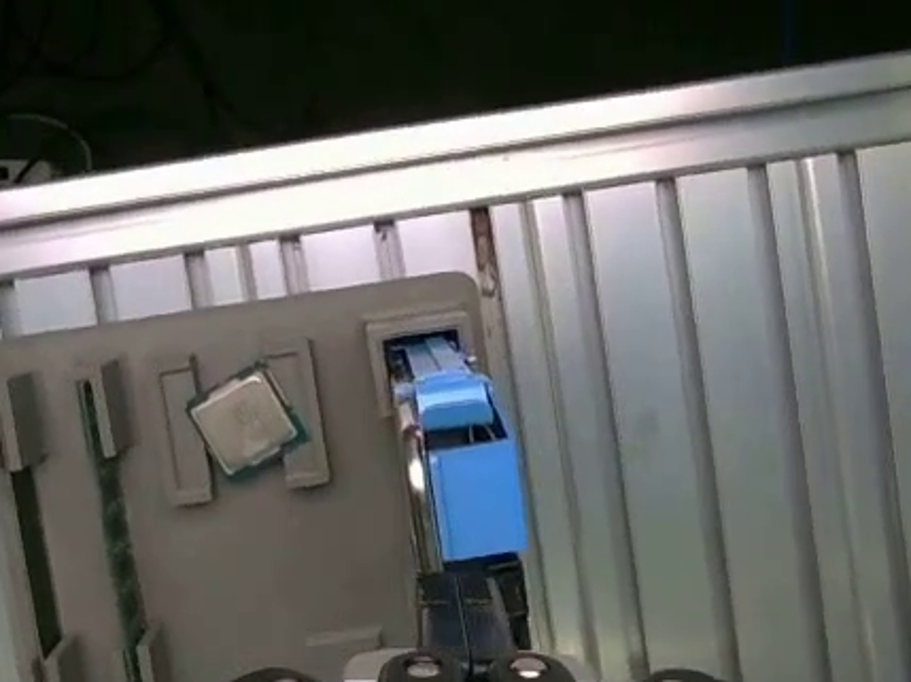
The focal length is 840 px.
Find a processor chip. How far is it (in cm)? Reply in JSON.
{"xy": [245, 419], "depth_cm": 33.0}
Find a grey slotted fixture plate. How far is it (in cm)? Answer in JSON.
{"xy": [277, 564], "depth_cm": 34.4}
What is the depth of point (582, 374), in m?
0.355
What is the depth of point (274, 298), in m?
0.342
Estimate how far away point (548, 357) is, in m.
0.357
